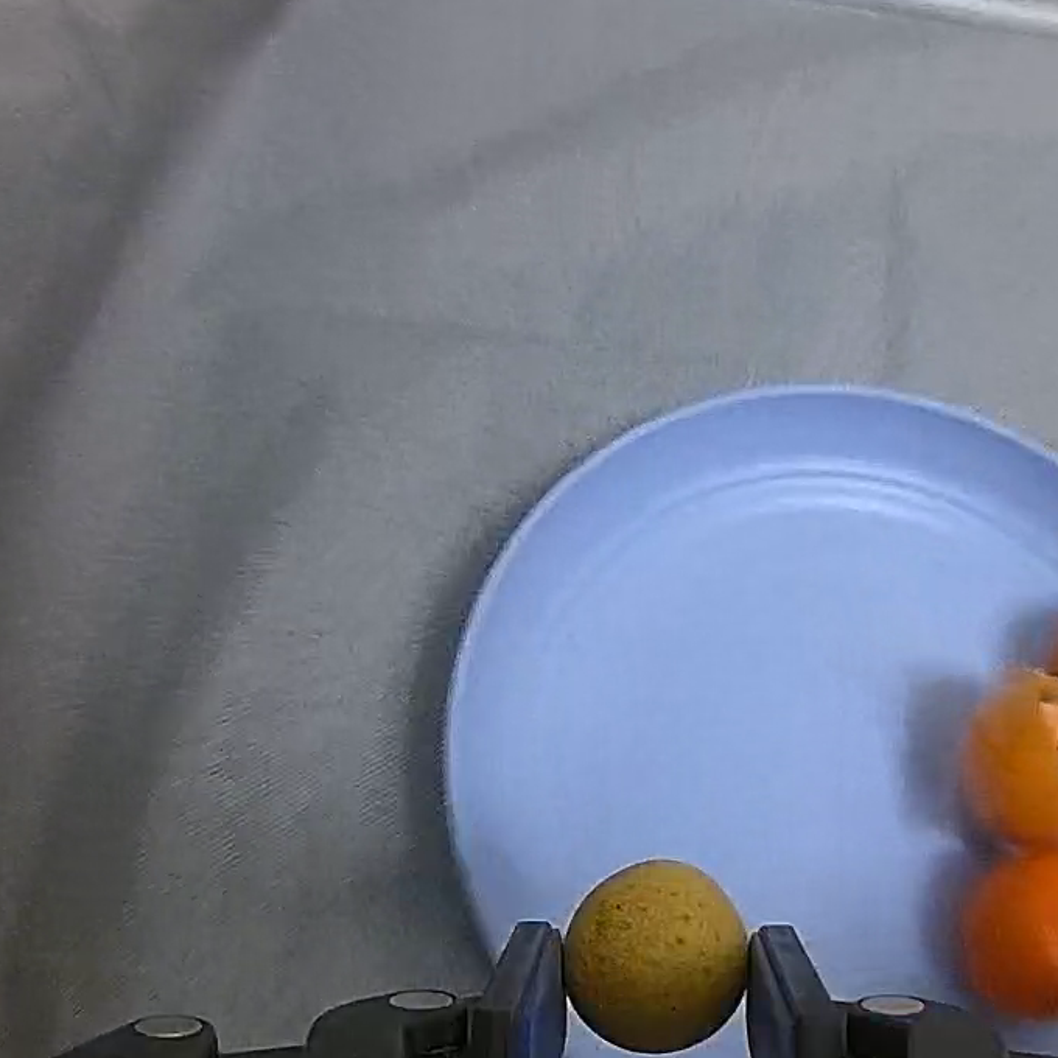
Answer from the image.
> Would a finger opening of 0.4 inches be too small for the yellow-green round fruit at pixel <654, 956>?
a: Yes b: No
a
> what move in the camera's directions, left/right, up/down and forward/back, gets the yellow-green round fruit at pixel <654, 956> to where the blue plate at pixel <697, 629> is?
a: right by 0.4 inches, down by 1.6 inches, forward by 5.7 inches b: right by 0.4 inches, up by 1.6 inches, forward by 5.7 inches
b
